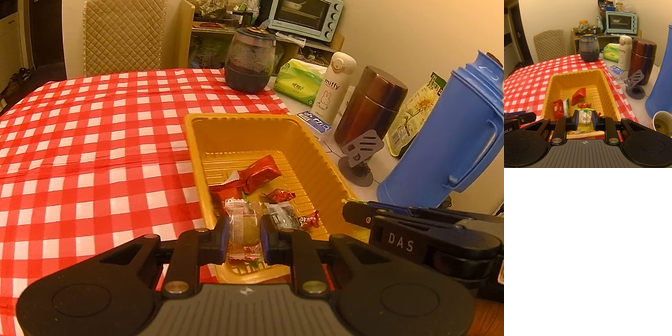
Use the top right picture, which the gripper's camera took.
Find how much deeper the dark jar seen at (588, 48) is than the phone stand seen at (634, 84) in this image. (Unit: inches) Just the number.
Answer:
8.4
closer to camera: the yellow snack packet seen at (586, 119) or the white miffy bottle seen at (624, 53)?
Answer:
yellow snack packet
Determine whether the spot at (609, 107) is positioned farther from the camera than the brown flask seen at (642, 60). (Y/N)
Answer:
N
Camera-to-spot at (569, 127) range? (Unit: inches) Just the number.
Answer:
3.4
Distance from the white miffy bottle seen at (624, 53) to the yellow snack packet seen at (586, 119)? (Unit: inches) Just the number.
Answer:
16.4
